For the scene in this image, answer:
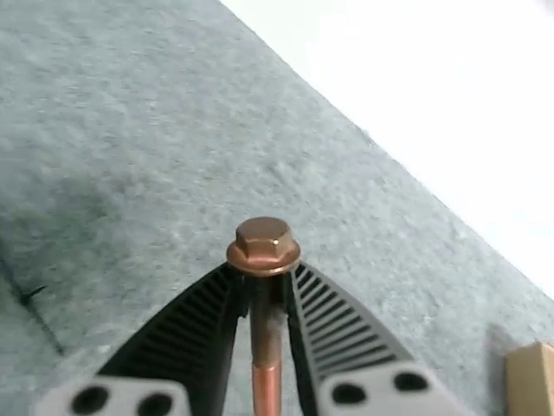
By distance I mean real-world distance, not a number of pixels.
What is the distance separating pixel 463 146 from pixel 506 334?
0.200 metres

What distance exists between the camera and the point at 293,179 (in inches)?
14.54

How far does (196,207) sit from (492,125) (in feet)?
1.048

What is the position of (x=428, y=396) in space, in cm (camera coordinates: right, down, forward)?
(2.7, 3.3, 7.0)

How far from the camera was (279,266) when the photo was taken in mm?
110

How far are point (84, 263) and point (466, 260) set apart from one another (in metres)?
0.389

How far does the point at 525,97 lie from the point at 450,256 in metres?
0.176

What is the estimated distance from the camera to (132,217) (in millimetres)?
261

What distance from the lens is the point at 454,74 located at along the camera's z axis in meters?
0.398

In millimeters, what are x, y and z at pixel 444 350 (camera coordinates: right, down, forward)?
(144, 123, 338)

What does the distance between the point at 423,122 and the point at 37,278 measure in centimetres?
39.3

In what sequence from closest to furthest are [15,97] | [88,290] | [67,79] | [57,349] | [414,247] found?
[57,349]
[88,290]
[15,97]
[67,79]
[414,247]

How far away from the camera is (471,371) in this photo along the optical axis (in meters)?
0.339

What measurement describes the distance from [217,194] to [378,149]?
24.5cm

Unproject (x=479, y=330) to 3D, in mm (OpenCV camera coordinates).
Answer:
(196, 118, 379)

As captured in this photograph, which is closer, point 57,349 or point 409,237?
point 57,349

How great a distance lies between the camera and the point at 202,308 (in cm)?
10.2

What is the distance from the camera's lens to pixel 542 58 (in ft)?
1.181

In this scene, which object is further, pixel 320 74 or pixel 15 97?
pixel 320 74

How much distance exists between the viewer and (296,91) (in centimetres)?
46.8

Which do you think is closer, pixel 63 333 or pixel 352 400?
pixel 352 400

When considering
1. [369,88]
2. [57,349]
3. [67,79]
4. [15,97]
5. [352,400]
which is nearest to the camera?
[352,400]

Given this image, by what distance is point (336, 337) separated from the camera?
89mm
